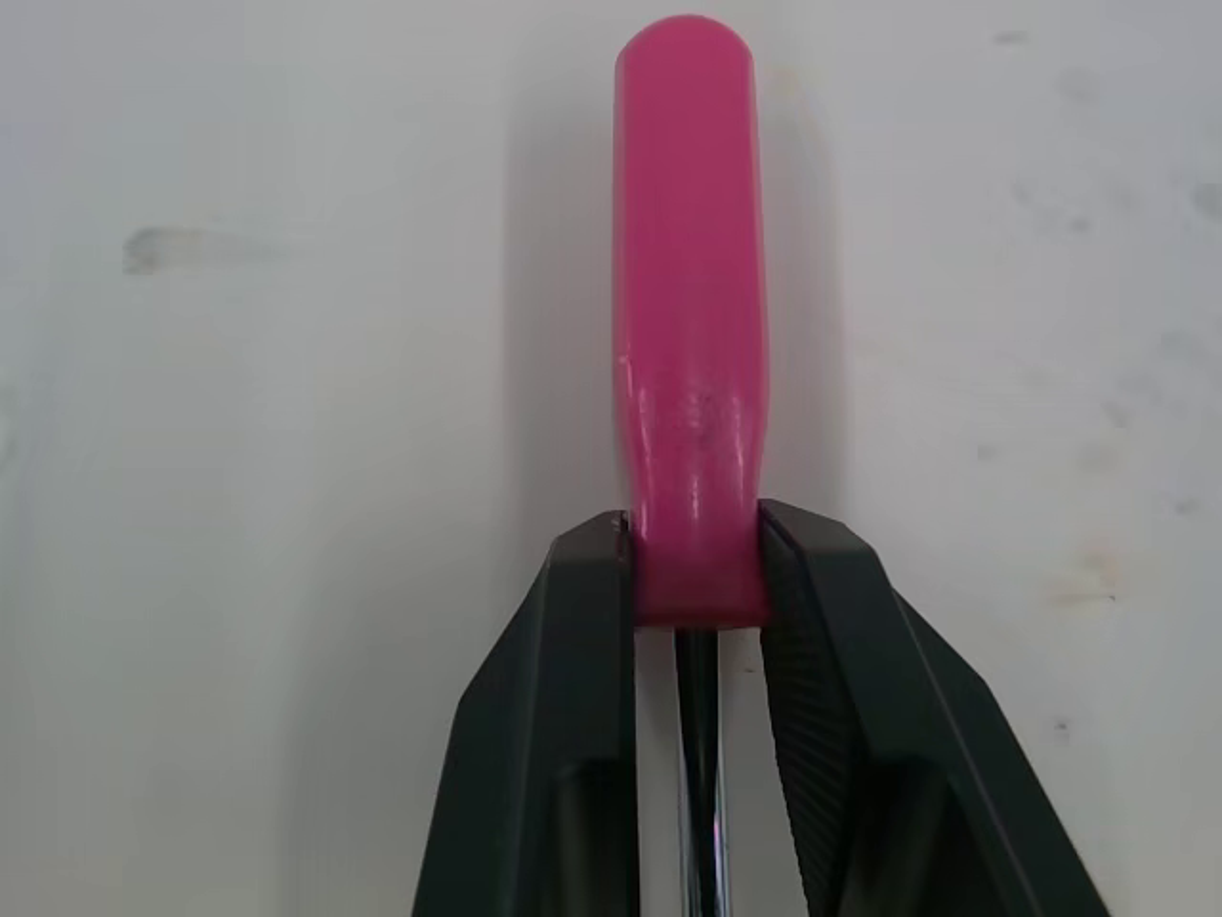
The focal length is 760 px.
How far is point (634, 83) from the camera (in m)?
0.101
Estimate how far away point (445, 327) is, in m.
0.126
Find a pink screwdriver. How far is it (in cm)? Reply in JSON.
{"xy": [684, 287], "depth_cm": 9.4}
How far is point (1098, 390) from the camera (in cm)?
11.3
